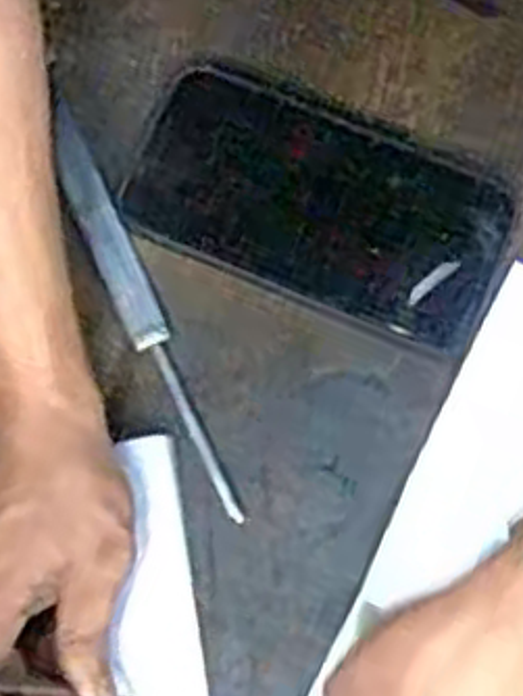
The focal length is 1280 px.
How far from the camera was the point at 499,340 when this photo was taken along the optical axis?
0.540 m

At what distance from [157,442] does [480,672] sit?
0.189 metres

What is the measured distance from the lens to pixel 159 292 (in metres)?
0.547

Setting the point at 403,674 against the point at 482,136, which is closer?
the point at 403,674

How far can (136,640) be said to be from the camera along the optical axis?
529 mm

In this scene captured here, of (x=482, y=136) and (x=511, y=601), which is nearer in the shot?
(x=511, y=601)

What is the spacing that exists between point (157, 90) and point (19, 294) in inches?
4.90

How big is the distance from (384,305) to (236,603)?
0.138 m

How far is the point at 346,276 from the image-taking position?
55.6 centimetres

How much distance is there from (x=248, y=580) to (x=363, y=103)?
8.15 inches

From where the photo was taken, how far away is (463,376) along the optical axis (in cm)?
54.2

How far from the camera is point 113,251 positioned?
542mm

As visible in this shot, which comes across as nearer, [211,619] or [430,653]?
[430,653]

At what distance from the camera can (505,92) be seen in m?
0.543

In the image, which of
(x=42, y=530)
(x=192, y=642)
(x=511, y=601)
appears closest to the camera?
(x=511, y=601)

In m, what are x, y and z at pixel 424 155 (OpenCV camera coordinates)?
(0.071, -0.084, 0.553)

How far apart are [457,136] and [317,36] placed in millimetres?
75

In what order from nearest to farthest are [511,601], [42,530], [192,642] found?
1. [511,601]
2. [42,530]
3. [192,642]

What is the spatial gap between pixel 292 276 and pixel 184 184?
0.061 m

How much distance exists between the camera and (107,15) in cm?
52.0

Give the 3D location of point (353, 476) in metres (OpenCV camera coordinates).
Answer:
(0.038, 0.053, 0.544)

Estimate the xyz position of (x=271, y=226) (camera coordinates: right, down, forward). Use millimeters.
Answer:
(5, -53, 555)

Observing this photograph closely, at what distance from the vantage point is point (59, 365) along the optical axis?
1.587 ft
